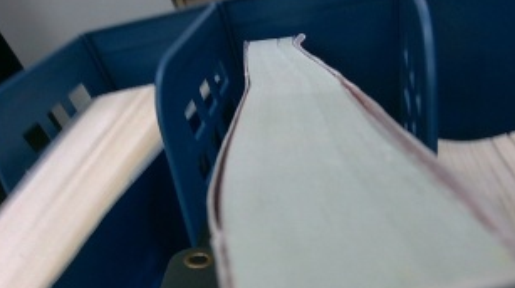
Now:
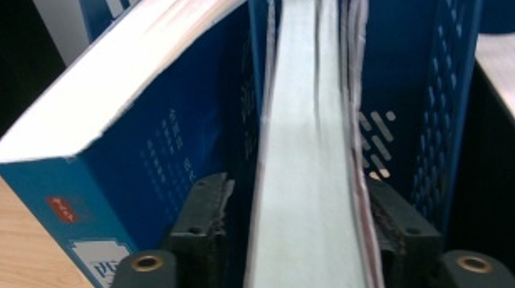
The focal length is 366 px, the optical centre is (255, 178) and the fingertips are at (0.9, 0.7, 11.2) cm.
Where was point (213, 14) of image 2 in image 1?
[129, 168]
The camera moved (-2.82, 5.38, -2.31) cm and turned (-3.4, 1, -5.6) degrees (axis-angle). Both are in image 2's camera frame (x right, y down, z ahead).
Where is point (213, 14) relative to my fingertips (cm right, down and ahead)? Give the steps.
Same point in image 1: (129, 168)
Lens distortion: small
Without the rotation = (129, 168) rotated by (3.4, -1, 5.6) degrees = (124, 133)
Parallax in y = 133 - 14 = 119 px
Pixels from centre = 133 - 178 = -45 px
Depth = (focal length * move down - pixels from centre * move ahead) / parallax = (366 * 5.38 - (-45) * (-2.31)) / 119 = (1969.08 - 103.95) / 119 = 1865.13 / 119 = 15.7 cm
Right of the camera = (x - centre x) * depth / focal length = (213 - 255) * 15.7 / 366 = -1.8 cm
Down from the camera = (y - centre y) * depth / focal length = (14 - 178) * 15.7 / 366 = -7.0 cm
Offset = (right, down, depth) - fingertips = (-1.8, -7.0, 15.7) - (0.9, 0.7, 11.2) = (-2.7, -7.7, 4.5) cm
Between the fingers? no
